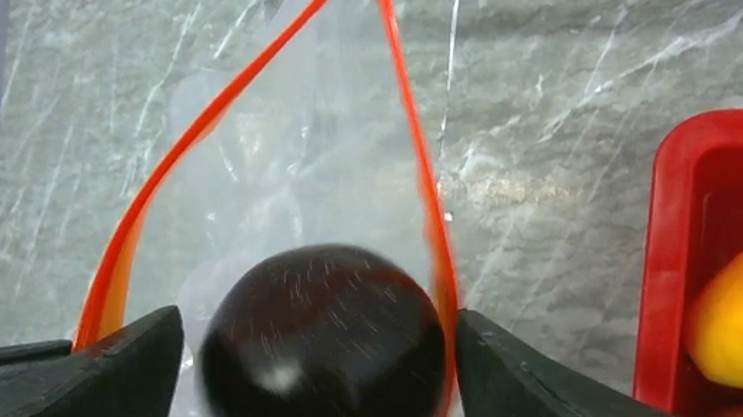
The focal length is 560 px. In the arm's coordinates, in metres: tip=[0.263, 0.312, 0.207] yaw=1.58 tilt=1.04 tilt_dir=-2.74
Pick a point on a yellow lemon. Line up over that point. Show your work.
Yellow lemon: at (735, 314)
Spot straight below the gripper: (315, 323)
Error right in the image ≈ 0.096 m
Error up in the image ≈ -0.001 m
Image right, in the arm's axes = (cos(yaw), sin(yaw)) = (cos(1.58), sin(1.58)) = (-0.009, 1.000)
Image up, in the arm's axes = (-sin(yaw), cos(yaw)) = (-1.000, -0.009)
Move = error right · image right + error up · image up = 0.096 · (-0.009, 1.000) + (-0.001) · (-1.000, -0.009) = (0.000, 0.096) m
Target = tip + move = (0.263, 0.312) + (0.000, 0.096) = (0.263, 0.408) m
Distance to move = √(0.000² + 0.096²) = 0.096 m
Already lined up (within 0.02 m)? 0.096 ≥ 0.02, so no
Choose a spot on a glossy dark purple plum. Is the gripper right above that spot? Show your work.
Glossy dark purple plum: at (322, 350)
Spot straight below the gripper: (315, 323)
Error right in the image ≈ 0.015 m
Error up in the image ≈ -0.004 m
Image right, in the arm's axes = (cos(yaw), sin(yaw)) = (cos(1.58), sin(1.58)) = (-0.009, 1.000)
Image up, in the arm's axes = (-sin(yaw), cos(yaw)) = (-1.000, -0.009)
Move = error right · image right + error up · image up = 0.015 · (-0.009, 1.000) + (-0.004) · (-1.000, -0.009) = (0.004, 0.015) m
Target = tip + move = (0.263, 0.312) + (0.004, 0.015) = (0.267, 0.327) m
Distance to move = √(0.004² + 0.015²) = 0.016 m
Lined up (within 0.02 m)? 0.016 < 0.02, so yes
